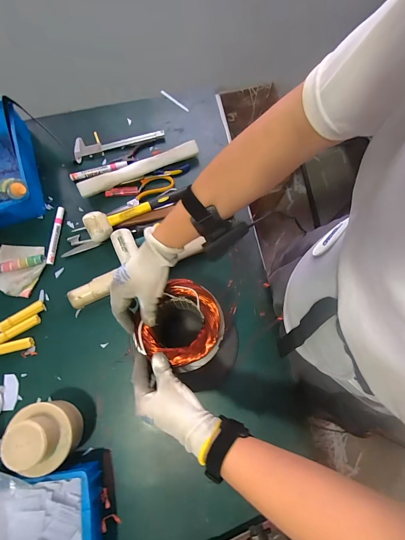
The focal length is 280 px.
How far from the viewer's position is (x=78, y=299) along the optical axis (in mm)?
584

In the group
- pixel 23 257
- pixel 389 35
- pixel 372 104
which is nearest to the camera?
pixel 389 35

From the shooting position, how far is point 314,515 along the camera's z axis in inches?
9.06

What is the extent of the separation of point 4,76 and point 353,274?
1.59m

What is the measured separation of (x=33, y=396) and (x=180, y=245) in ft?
1.54

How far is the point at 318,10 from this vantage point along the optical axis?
1237 millimetres

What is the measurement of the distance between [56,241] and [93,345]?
261 mm

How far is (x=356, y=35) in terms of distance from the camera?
234 millimetres

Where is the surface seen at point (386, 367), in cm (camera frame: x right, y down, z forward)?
(15.4, 8.3, 22.6)

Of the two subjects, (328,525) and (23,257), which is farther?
(23,257)

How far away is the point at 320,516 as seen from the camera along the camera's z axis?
8.96 inches

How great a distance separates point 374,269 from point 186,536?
0.58m

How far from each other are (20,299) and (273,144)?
603mm

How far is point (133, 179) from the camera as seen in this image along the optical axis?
0.68 m

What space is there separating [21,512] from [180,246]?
49.7 centimetres

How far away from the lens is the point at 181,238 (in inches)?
14.25

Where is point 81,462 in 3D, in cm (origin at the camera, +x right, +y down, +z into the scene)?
(-23.6, 37.5, 51.0)

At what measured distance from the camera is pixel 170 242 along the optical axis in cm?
36.3

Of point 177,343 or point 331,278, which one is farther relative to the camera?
point 177,343

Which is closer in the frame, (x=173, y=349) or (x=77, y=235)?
(x=173, y=349)

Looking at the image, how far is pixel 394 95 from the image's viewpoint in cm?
22.5

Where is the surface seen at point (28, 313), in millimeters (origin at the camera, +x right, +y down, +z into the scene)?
(-377, 97, 590)

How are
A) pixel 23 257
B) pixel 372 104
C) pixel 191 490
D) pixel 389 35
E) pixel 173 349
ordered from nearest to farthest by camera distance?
pixel 389 35 → pixel 372 104 → pixel 173 349 → pixel 191 490 → pixel 23 257
